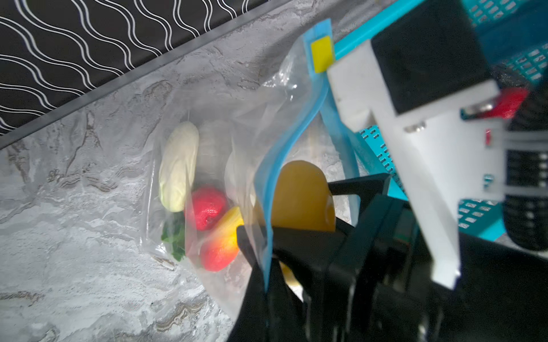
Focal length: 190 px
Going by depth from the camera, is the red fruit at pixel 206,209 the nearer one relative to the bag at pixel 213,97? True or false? true
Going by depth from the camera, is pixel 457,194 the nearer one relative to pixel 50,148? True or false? true
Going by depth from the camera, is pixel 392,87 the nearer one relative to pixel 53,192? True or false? true
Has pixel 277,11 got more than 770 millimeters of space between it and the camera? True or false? false
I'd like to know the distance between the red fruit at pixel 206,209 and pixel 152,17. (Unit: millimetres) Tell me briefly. Approximately 309 millimeters.
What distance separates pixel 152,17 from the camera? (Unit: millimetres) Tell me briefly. About 318 millimeters.
